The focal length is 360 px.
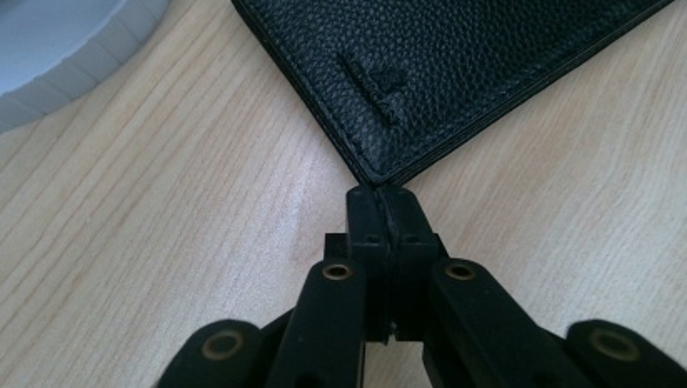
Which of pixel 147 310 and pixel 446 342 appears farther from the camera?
pixel 147 310

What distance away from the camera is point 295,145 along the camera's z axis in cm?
12.0

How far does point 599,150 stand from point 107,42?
0.17 metres

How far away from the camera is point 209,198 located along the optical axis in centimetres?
11.6

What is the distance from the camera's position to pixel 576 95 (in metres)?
0.12

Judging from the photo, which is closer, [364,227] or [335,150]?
[364,227]

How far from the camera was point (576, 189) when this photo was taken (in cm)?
11.9

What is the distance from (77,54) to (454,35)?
0.12m

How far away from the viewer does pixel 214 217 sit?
115mm

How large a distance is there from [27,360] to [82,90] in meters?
0.09

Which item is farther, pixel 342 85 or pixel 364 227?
pixel 342 85

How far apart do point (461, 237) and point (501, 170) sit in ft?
0.09

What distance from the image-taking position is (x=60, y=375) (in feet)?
0.34

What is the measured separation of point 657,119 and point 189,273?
16.4 centimetres

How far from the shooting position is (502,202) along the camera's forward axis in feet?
0.39

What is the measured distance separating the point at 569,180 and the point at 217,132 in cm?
11.8

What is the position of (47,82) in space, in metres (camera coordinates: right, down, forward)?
(-0.093, -0.035, 0.112)

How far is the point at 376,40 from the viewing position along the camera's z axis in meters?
0.11

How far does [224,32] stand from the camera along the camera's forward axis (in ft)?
0.42

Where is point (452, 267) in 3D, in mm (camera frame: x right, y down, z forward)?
(22, 15, 74)

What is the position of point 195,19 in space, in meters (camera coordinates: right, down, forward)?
(-0.053, -0.063, 0.128)
